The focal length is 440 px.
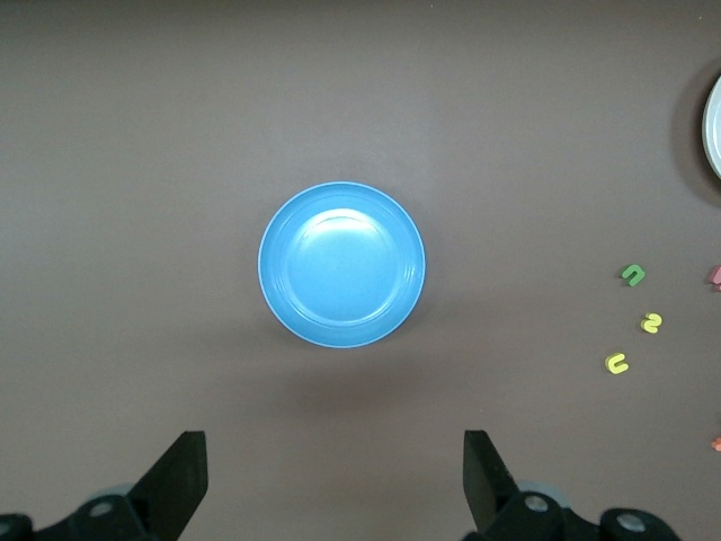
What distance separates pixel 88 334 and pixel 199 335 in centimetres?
13.8

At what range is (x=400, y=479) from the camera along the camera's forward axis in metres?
0.569

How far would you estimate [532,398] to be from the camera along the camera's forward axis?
56.4cm

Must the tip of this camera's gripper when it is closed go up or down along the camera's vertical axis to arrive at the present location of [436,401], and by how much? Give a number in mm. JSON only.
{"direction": "down", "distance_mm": 100}

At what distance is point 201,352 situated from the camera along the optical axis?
544 millimetres

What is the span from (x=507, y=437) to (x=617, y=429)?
0.149 meters

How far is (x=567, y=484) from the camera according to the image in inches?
22.72

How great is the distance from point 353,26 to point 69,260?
1.454ft

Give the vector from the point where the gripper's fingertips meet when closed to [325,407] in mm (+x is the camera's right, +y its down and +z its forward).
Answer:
(-39, 106, 392)

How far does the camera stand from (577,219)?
0.544 m

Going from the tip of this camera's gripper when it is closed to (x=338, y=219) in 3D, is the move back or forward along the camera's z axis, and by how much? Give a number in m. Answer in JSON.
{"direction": "forward", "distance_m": 0.364}

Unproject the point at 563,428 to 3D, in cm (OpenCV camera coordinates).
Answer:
(26.3, 20.1, 57.0)

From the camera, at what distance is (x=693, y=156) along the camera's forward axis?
1.775 feet

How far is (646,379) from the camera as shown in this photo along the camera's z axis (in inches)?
22.33

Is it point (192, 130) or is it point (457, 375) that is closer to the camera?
point (192, 130)

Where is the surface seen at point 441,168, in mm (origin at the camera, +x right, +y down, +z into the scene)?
(94, -130, 532)

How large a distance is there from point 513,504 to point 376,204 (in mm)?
438

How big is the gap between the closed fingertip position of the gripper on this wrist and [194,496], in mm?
52

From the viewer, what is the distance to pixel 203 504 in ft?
1.846

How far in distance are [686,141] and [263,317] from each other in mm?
571

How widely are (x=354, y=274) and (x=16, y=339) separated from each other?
1.395ft

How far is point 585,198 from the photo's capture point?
54.2 cm

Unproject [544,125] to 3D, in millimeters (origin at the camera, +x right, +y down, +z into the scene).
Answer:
(221, -183, 531)

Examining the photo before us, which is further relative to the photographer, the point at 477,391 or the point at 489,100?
the point at 477,391
